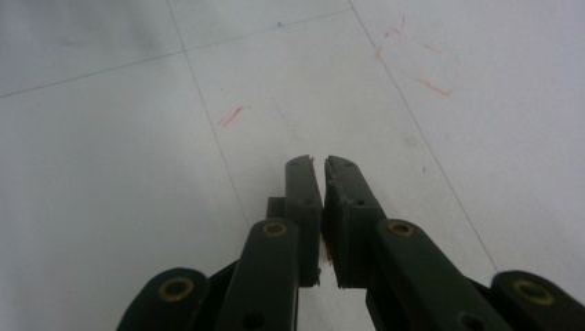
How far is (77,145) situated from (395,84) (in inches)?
5.80

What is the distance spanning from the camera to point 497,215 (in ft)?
0.452

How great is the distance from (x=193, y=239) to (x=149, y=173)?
0.033 m

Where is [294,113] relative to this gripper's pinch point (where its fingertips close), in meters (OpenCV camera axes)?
(-0.008, -0.031, 0.028)

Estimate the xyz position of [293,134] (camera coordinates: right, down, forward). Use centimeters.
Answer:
(0.1, -1.4, 13.7)

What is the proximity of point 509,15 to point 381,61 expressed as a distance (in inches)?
3.56

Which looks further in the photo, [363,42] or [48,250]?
[363,42]

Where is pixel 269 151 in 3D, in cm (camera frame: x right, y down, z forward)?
(-1.0, -0.6, 13.3)

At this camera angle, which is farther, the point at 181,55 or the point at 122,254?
the point at 181,55

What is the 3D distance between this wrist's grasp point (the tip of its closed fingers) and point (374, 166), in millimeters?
39

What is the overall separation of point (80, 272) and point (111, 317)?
20mm

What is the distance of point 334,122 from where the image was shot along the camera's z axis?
142 mm

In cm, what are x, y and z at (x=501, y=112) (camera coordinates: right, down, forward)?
(10.9, -2.7, 15.4)

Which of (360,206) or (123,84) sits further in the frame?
(123,84)

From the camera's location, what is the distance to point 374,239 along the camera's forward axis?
2.80 inches

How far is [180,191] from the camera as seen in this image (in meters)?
0.123

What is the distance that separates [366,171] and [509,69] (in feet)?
0.346

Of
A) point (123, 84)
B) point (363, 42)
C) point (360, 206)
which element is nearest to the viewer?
point (360, 206)

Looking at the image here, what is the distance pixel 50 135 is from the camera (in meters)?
0.123

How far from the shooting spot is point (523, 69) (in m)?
0.164

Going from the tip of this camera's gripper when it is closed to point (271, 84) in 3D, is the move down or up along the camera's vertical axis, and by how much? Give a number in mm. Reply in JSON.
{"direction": "up", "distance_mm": 45}

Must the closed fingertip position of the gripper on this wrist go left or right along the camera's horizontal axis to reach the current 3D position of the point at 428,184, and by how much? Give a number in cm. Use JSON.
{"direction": "right", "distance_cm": 5.4}

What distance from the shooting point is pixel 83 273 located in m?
0.110

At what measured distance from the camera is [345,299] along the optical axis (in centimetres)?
11.9

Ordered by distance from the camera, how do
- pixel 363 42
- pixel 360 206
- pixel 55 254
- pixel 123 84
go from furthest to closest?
pixel 363 42 > pixel 123 84 > pixel 55 254 > pixel 360 206

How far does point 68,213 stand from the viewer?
11.5cm

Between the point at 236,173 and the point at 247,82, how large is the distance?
4.5cm
